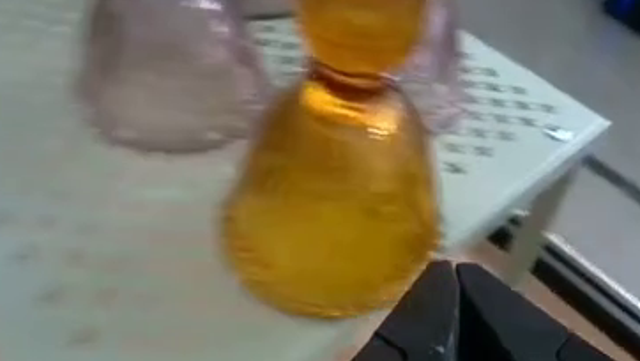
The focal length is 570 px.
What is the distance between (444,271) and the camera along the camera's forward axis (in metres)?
0.098

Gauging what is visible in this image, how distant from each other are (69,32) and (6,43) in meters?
0.022

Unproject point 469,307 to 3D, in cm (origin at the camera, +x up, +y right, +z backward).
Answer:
(-1.9, 2.2, -8.3)

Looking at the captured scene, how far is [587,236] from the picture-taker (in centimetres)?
157.6

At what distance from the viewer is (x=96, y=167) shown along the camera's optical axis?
7.73 inches

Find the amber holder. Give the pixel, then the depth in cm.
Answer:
(336,193), 15.1 cm

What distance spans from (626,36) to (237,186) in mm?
2799

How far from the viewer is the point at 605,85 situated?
2167 millimetres

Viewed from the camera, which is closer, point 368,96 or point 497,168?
point 368,96

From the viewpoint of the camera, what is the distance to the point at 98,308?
15.9 centimetres

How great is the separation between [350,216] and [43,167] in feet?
0.339

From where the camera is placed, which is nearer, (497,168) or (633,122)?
(497,168)

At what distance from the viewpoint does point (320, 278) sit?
0.516 feet

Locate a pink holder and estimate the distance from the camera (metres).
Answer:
[168, 52], 0.202 metres

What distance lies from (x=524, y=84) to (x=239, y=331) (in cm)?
17.6

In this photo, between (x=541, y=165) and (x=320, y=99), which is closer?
(x=320, y=99)

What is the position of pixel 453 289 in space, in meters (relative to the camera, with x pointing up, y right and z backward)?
(-0.017, 0.021, -0.088)

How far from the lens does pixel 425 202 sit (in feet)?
0.534

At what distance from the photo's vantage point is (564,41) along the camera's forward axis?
2383 millimetres
